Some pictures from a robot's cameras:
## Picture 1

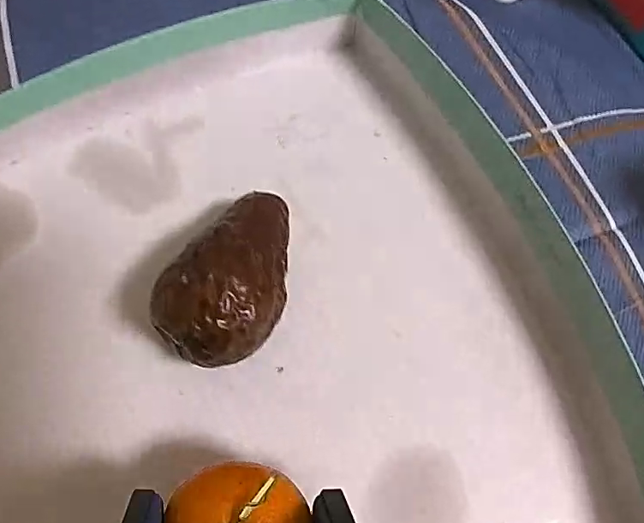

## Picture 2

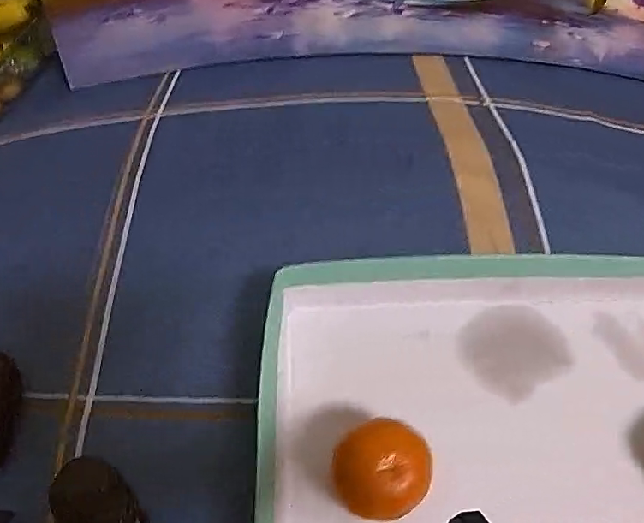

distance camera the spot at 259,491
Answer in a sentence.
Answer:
The range from the camera to the spot at 259,491 is 7 inches.
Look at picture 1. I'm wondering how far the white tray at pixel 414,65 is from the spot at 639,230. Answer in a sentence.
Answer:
The 3D distance between the spot at 639,230 and the white tray at pixel 414,65 comes to 4 inches.
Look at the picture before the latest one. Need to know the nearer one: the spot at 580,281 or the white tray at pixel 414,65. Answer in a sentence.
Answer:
Depth-wise, of the spot at 580,281 and the white tray at pixel 414,65, the nearer is the spot at 580,281.
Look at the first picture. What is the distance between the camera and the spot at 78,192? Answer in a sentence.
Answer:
Measured from the camera, the spot at 78,192 is 7 inches away.
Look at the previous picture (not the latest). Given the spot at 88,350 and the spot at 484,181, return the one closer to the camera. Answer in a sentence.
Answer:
Between the spot at 484,181 and the spot at 88,350, the nearer to the camera turns out to be the spot at 88,350.
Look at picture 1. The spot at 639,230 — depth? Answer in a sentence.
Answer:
Measured from the camera, the spot at 639,230 is 7 inches away.
